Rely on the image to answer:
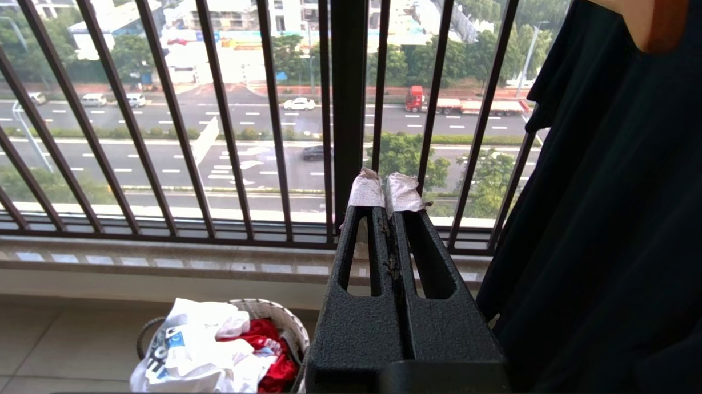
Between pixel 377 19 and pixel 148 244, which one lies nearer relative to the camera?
pixel 377 19

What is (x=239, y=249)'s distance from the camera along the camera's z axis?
121.0cm

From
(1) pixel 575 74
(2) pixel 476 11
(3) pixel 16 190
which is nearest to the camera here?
(1) pixel 575 74

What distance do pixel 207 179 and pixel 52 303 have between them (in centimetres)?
77.7

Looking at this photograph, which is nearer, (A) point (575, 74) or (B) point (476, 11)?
(A) point (575, 74)

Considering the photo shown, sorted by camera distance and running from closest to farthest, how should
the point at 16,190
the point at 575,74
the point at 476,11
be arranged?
the point at 575,74 → the point at 476,11 → the point at 16,190

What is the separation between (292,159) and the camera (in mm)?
1038

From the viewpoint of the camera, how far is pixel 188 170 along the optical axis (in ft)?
3.360

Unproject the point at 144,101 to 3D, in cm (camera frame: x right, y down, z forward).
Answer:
(-51.9, -23.8, 92.1)

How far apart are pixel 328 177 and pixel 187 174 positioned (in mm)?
414

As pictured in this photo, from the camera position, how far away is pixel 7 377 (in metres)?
1.105

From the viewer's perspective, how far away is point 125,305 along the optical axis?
1.277 meters

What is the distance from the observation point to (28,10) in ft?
2.569

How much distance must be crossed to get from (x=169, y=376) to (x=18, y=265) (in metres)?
0.848

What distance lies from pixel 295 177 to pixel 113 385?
829mm

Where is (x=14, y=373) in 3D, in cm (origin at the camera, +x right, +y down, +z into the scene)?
(-102.4, 53.8, 111.4)

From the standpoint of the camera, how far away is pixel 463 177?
101.7cm

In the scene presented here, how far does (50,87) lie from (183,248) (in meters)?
0.569

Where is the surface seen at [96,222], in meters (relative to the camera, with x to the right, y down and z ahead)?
(-0.804, 0.081, 1.155)

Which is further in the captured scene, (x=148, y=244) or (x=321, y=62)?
(x=148, y=244)

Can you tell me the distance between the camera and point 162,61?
33.39 inches

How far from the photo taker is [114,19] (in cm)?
79.1

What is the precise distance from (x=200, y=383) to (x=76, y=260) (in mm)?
753
